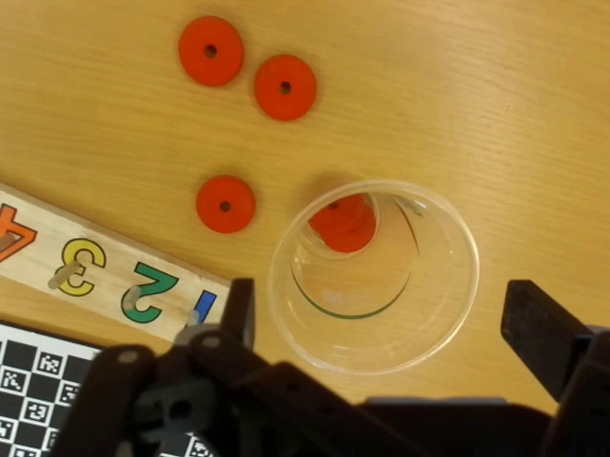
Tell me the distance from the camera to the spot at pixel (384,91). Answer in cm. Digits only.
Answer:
28.3
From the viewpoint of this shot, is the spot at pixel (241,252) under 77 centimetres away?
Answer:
Yes.
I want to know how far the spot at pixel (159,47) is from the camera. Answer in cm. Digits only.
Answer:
26.5
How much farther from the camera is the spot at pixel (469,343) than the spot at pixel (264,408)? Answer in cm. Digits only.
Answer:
26.1
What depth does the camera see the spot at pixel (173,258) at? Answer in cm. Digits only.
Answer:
30.6
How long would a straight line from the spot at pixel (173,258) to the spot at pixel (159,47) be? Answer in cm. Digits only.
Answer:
13.0
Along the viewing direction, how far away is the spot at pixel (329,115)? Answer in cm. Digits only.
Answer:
28.5
